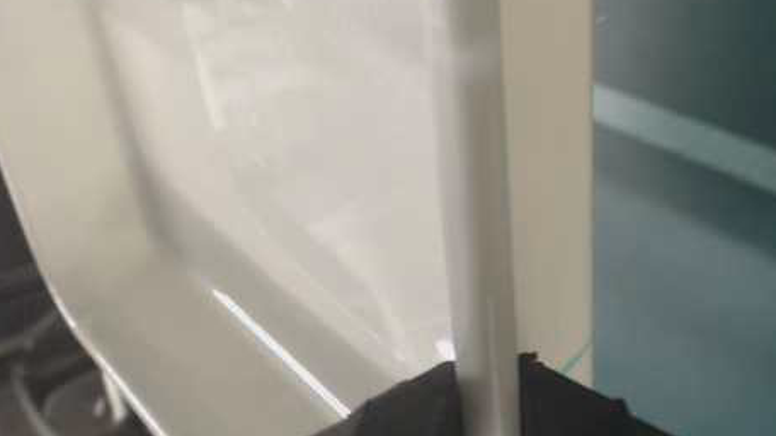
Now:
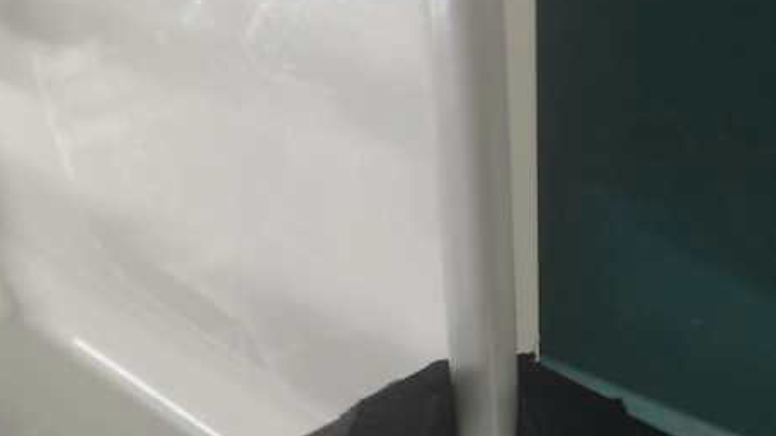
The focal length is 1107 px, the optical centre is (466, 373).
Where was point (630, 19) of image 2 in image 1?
out of view
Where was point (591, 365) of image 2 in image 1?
out of view
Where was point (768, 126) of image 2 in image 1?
out of view
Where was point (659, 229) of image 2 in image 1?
out of view
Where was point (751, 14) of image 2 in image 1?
out of view
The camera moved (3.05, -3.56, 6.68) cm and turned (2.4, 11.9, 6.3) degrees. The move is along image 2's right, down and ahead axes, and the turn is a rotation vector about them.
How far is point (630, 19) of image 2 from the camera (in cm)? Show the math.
Same point in image 1: out of view, so can't triangulate
Estimated depth ≈ 17.5 cm
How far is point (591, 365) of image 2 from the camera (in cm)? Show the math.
Same point in image 1: out of view, so can't triangulate
Estimated depth ≈ 20.9 cm
